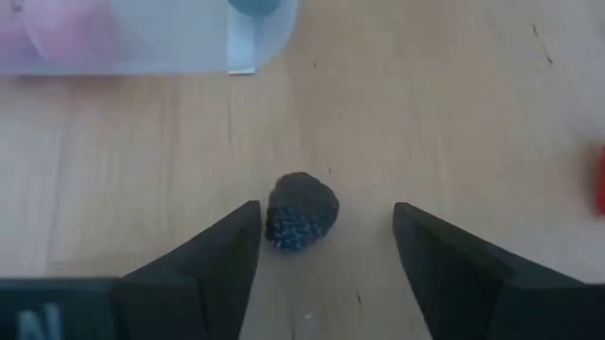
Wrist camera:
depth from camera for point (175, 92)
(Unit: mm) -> About 131 mm.
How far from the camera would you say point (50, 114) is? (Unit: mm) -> About 126 mm.
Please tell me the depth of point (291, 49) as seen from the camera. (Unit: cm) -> About 14.0 cm.
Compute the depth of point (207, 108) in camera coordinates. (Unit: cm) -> About 12.9 cm.
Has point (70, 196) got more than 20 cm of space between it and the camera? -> No.
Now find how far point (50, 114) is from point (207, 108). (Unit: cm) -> About 6.6 cm.
